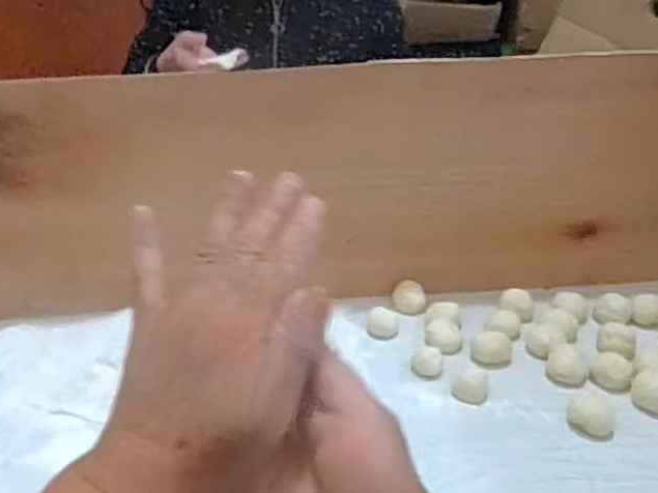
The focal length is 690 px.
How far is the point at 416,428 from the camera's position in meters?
0.50

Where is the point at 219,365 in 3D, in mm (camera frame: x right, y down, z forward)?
(-47, 51, 294)

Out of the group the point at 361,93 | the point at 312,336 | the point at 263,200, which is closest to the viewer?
the point at 312,336

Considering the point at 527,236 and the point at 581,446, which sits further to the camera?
the point at 527,236

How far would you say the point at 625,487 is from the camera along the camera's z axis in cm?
47.0

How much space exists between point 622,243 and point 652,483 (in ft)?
0.82

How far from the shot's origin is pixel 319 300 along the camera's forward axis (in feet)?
1.01

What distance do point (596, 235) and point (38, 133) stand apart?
49.4 cm

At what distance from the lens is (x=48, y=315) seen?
624 mm

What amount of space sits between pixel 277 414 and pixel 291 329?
0.120ft

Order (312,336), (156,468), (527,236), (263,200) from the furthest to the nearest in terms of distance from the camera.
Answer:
1. (527,236)
2. (263,200)
3. (312,336)
4. (156,468)

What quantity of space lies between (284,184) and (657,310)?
409 millimetres

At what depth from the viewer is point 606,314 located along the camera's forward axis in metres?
0.61

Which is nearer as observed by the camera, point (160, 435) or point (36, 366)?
point (160, 435)

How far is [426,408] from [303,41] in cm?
78.8

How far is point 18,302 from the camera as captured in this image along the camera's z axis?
619 mm

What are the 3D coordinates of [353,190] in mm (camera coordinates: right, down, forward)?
(21, -49, 597)

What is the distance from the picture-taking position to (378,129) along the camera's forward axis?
0.57m

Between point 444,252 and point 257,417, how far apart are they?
15.25 inches

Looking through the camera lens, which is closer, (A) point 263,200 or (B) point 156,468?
(B) point 156,468

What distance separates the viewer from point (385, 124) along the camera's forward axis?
568mm

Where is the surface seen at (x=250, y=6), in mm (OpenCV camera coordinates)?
(-128, -389, 1114)

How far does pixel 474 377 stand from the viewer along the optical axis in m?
0.54
